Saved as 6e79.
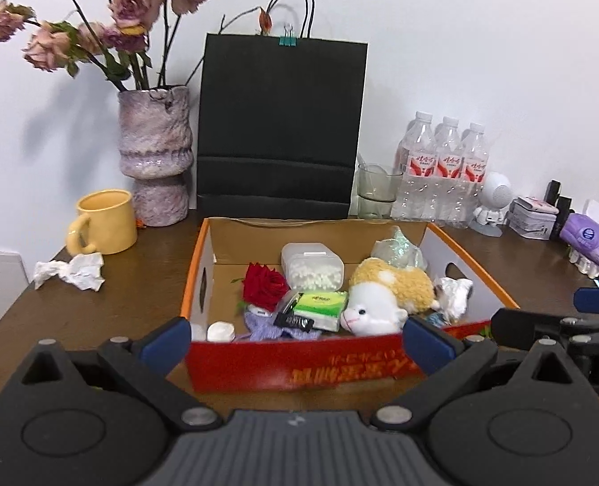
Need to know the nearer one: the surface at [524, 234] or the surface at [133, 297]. The surface at [133, 297]
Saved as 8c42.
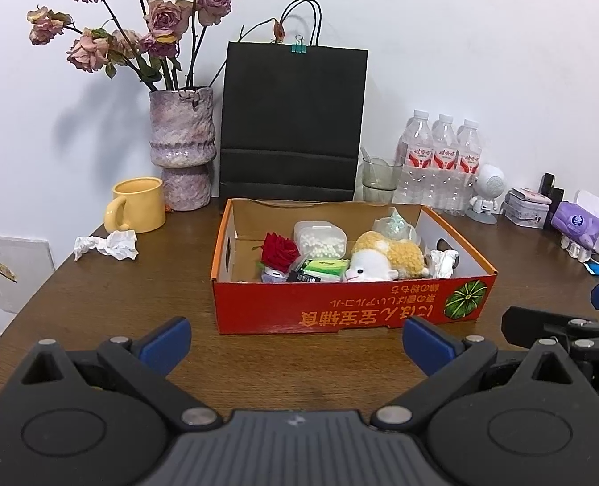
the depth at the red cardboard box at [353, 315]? 13.7 in
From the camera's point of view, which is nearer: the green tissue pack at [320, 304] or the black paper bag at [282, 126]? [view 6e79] The green tissue pack
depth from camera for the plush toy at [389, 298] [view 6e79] 13.3 in
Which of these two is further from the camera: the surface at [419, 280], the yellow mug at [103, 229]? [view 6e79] The yellow mug at [103, 229]
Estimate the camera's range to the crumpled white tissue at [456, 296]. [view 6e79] 13.9 in
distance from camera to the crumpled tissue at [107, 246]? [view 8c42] 18.1 in
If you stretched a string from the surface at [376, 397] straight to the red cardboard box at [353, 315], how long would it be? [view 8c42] 3.7 in
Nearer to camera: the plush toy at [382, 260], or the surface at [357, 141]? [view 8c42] The plush toy at [382, 260]
